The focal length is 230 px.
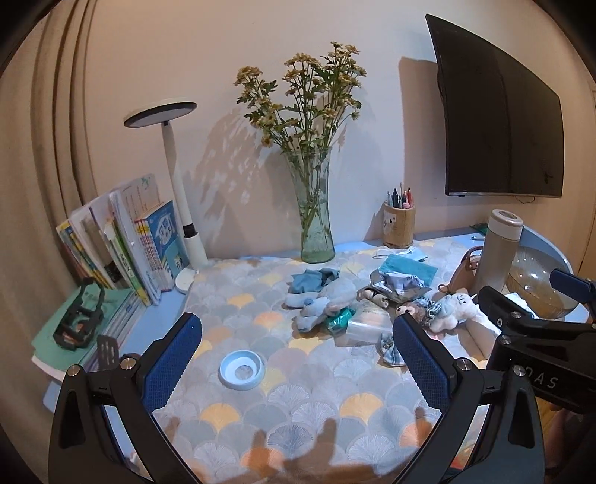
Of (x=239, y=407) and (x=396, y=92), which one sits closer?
(x=239, y=407)

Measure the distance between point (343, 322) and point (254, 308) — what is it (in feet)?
0.608

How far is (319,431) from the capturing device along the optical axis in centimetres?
21.7

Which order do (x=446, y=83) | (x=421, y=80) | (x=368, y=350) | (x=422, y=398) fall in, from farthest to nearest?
(x=421, y=80)
(x=446, y=83)
(x=368, y=350)
(x=422, y=398)

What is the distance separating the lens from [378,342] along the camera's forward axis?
33.2 cm

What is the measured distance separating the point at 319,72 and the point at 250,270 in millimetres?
486

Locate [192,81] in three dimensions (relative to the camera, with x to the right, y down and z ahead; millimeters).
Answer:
(-269, -435, 433)

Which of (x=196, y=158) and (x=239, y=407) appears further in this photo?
(x=196, y=158)

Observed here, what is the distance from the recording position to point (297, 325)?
368 mm

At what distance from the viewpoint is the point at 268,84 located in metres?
0.391

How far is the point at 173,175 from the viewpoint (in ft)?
1.562

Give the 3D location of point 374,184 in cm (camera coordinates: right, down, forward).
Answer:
(22.1, -17.7, 59.4)

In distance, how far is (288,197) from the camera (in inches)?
23.49

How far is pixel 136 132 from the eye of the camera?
472mm

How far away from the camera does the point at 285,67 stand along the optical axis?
1.449 feet

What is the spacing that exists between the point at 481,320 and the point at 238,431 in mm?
389

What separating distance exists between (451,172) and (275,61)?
53.8cm

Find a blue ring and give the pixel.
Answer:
(242, 369)
